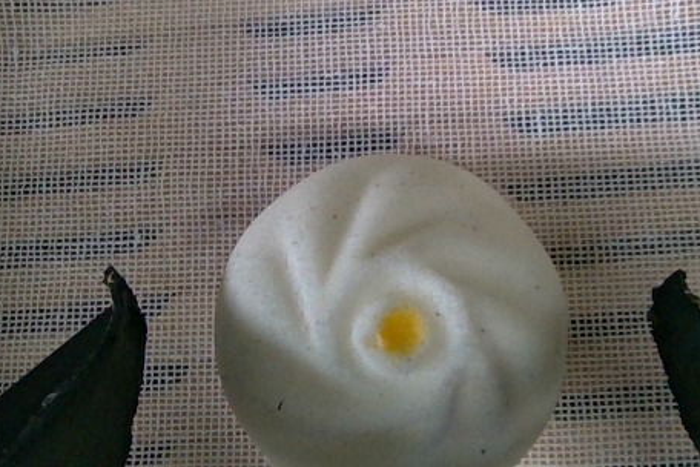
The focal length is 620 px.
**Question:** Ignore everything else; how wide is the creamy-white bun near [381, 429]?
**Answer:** 51 millimeters

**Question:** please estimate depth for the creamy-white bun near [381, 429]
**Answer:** 80 millimeters

